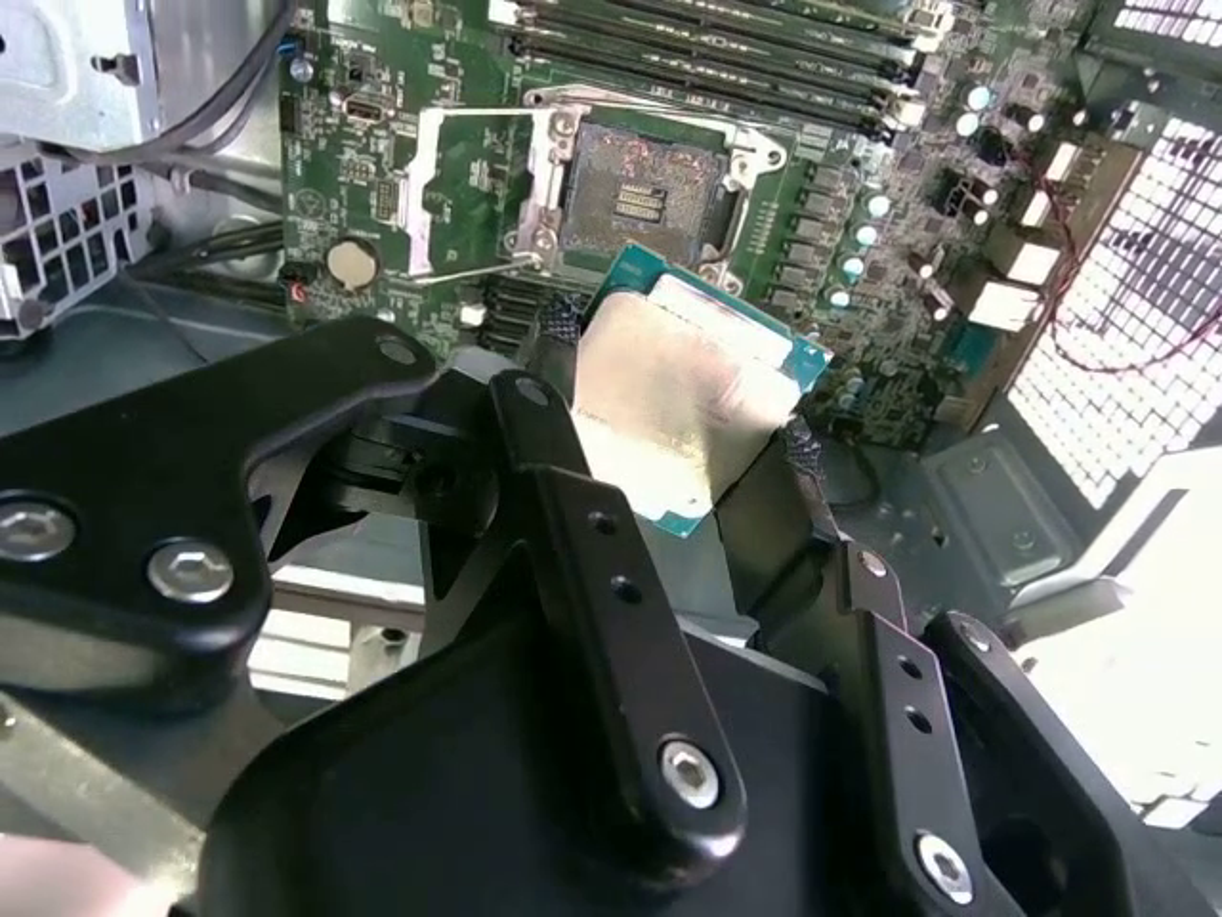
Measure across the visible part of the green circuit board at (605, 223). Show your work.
Physical size ≈ 28.1 cm
Edges: (287, 223), (970, 223)
Size in pixels = 970 - 287 = 683 px
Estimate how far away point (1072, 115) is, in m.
0.28
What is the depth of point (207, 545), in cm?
6.4
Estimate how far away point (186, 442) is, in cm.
7.3
